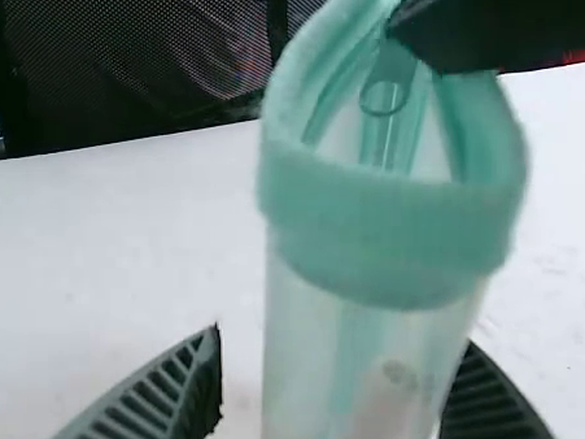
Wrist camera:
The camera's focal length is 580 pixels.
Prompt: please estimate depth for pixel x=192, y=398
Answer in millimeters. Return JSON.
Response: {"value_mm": 111}

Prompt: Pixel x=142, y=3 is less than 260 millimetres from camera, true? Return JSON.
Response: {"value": false}

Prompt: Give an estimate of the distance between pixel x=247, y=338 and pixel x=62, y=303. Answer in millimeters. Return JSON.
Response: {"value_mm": 115}

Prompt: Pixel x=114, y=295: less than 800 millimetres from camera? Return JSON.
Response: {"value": true}

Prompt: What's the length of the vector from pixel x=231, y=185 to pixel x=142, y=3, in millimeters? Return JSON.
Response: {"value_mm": 245}

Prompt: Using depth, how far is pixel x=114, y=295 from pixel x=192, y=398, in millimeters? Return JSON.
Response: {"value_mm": 249}

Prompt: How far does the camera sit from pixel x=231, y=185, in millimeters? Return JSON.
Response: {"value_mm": 436}

